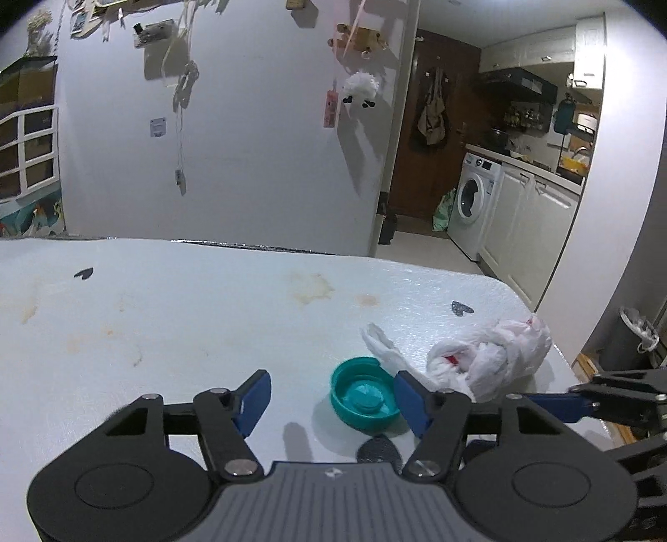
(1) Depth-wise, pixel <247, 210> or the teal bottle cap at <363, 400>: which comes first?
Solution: The closer one is the teal bottle cap at <363, 400>.
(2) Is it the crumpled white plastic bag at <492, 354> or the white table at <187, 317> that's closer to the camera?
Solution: The closer one is the crumpled white plastic bag.
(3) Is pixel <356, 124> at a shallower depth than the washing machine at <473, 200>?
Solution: Yes
